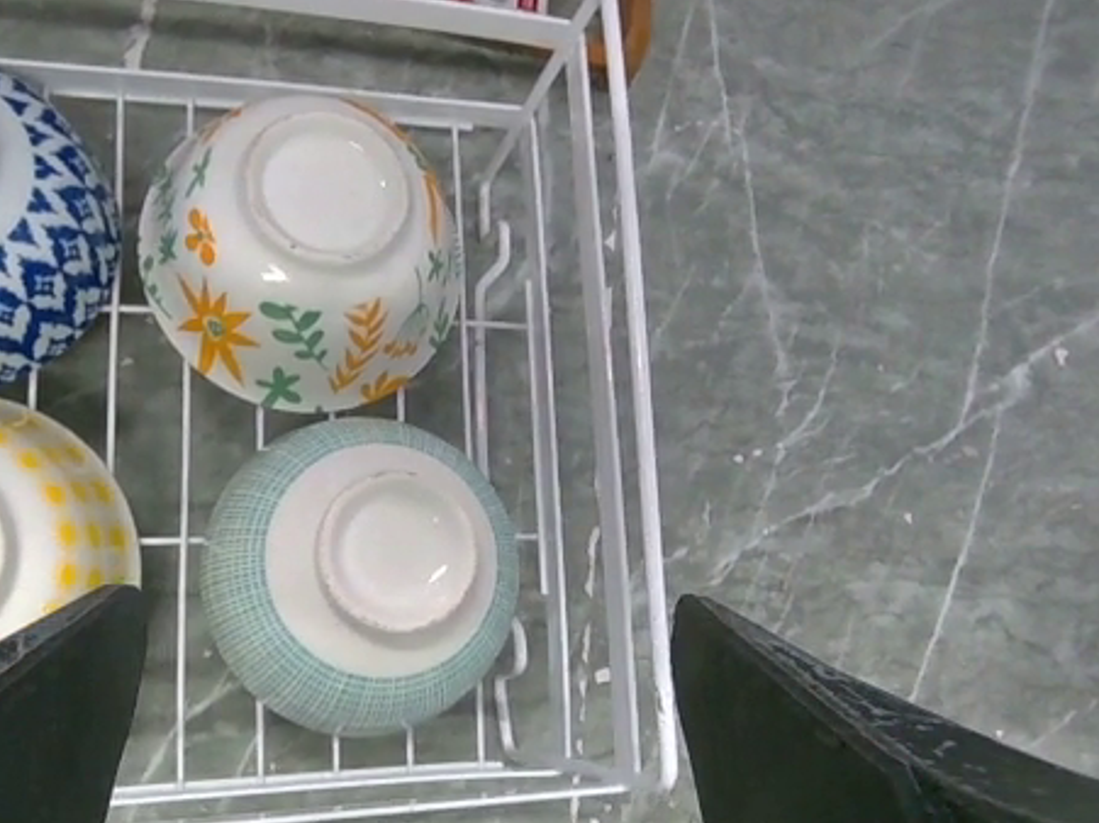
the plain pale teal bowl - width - 10.2 cm
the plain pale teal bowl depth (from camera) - 29.3 cm
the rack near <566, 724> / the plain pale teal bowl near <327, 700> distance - 13.5 cm
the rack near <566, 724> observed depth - 39.0 cm
